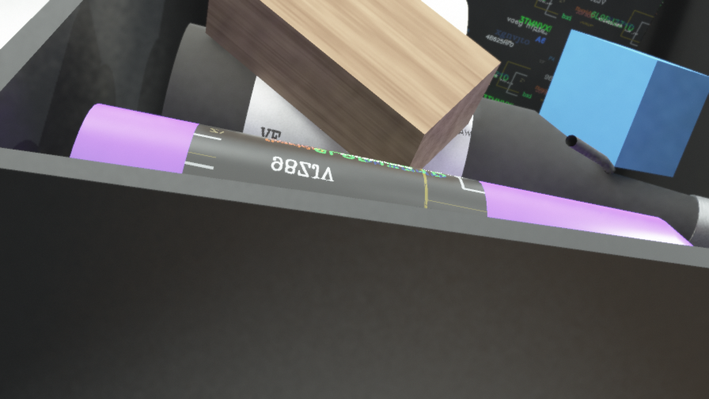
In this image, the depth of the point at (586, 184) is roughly 51.1 cm.
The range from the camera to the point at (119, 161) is 35.7 cm.
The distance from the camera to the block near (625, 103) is 50.9 cm.
